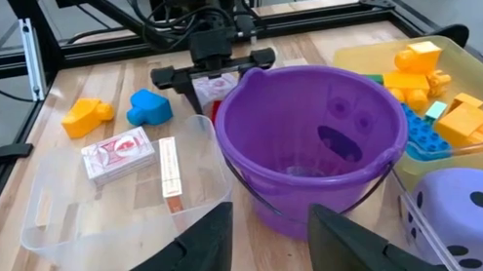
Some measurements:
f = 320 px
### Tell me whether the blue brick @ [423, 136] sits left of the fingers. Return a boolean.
false

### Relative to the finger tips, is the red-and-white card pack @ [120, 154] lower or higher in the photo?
higher

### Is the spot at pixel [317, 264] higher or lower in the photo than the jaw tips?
lower

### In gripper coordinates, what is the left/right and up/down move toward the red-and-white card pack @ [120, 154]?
left by 17.7 cm; down by 8.9 cm

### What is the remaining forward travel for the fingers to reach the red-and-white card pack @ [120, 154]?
31.6 cm

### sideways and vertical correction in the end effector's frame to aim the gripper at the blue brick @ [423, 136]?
right by 20.7 cm; down by 5.0 cm

